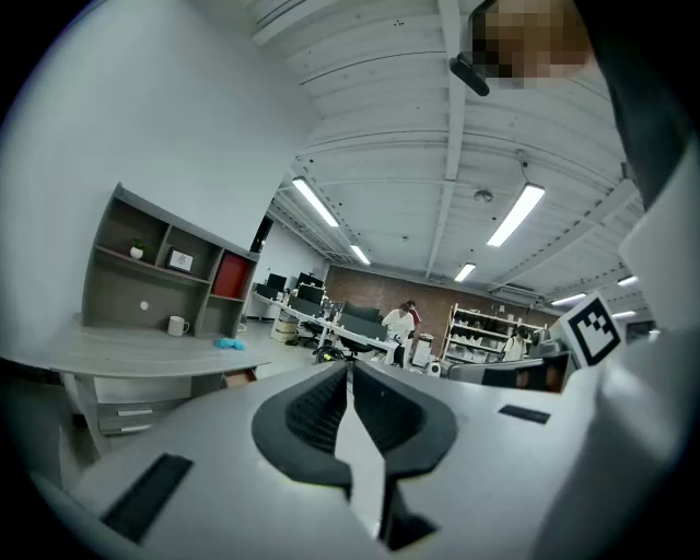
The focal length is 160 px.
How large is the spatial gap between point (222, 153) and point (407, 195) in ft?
7.646

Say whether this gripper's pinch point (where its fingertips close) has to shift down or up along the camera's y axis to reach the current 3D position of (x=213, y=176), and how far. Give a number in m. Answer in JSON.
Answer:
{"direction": "up", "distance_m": 0.675}

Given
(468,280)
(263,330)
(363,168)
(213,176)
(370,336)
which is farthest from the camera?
(468,280)

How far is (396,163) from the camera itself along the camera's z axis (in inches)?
68.77

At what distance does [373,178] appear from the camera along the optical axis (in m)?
2.014

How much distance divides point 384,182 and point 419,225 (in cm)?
123.3

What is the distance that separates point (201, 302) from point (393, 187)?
2.567 metres

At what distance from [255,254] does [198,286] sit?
0.426 metres

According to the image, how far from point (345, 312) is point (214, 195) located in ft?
8.008

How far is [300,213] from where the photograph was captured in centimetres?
348.9

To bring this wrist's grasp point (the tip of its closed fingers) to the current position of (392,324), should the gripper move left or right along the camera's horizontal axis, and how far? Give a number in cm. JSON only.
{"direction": "right", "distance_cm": 80.4}

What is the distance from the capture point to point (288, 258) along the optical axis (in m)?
4.825

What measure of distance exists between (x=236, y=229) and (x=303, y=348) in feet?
9.866

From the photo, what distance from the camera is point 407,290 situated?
5.330m

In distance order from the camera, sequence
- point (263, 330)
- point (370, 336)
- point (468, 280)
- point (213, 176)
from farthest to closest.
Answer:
point (468, 280) > point (263, 330) > point (370, 336) > point (213, 176)

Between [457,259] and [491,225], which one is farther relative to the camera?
[457,259]

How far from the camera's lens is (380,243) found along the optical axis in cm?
417.3

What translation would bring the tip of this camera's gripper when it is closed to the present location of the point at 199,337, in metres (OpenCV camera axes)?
(-0.906, 0.293, 0.666)

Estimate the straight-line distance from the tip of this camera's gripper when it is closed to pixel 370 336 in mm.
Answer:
2561

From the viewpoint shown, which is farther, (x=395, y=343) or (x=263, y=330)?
(x=263, y=330)

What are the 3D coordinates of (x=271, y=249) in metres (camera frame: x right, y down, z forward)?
(-2.077, -0.845, 4.269)

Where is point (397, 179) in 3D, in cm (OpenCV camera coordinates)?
(64.7, -130.1, 188.9)

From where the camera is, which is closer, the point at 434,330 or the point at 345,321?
the point at 345,321

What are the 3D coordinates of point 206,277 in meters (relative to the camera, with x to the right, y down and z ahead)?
(-0.845, -0.020, 0.813)

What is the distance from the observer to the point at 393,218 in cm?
293.6

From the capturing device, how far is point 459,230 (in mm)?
2581

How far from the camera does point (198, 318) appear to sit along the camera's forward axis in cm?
76.0
